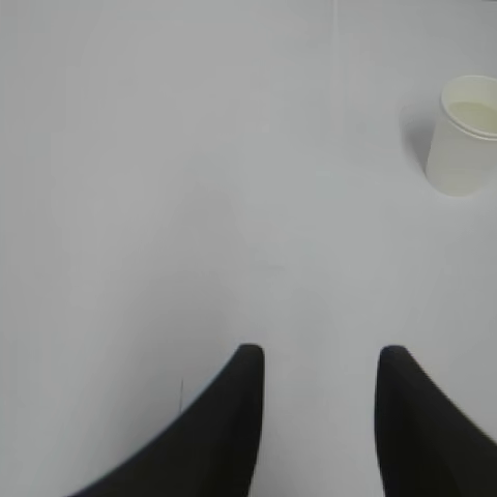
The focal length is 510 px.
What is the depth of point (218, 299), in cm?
37.6
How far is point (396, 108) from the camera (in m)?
0.527
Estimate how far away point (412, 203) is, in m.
0.450
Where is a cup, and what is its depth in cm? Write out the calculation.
Position in the image: (483, 114)
Edges: (467, 194), (492, 77)
Size in the image = sqrt((492 - 467)**2 + (194 - 77)**2) = 120 px
Real size ~ 10.0 cm
Depth = focal length * real size / size in the image = 510 * 10.0 / 120 = 42.5 cm
